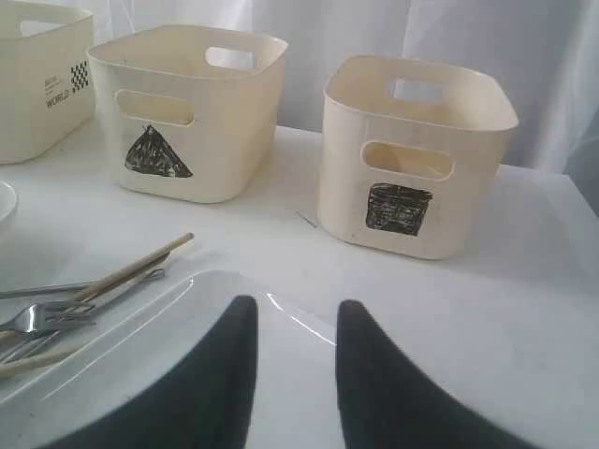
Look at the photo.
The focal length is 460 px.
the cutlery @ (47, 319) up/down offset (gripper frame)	down by 11 centimeters
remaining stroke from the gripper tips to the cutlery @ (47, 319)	18 centimeters
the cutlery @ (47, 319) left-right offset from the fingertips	left by 17 centimeters
